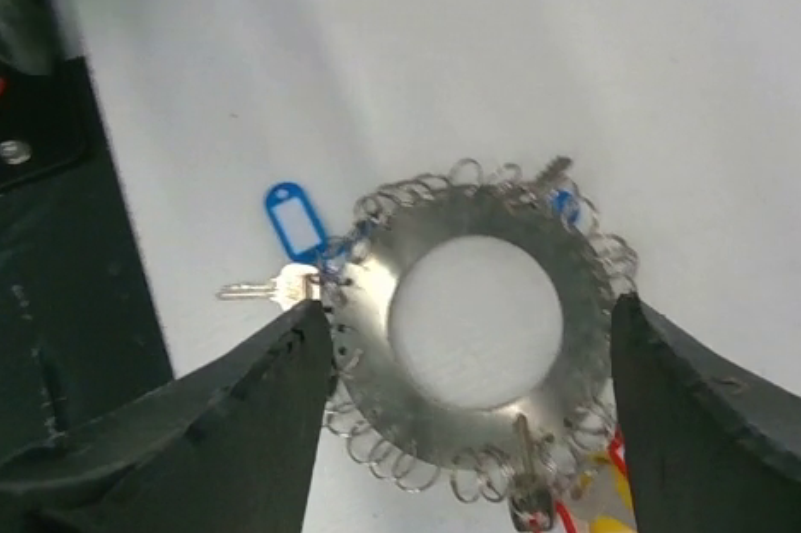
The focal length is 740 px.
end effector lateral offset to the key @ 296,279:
0.090 m to the left
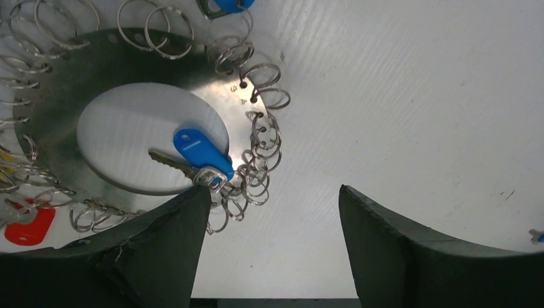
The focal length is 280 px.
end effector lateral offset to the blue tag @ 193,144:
0.051 m to the left
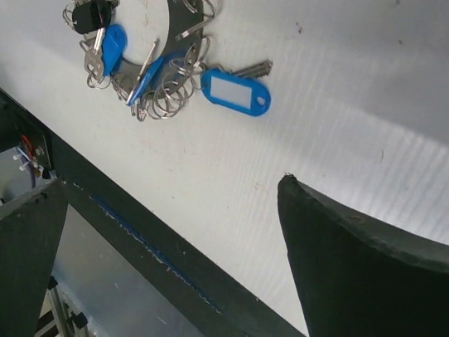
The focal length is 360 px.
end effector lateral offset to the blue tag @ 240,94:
0.041 m to the right
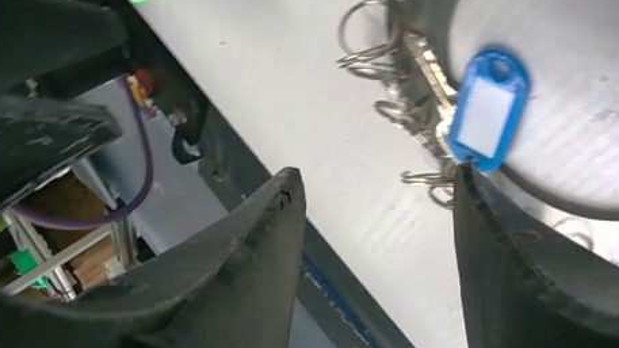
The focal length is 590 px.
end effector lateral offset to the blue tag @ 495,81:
0.037 m to the right
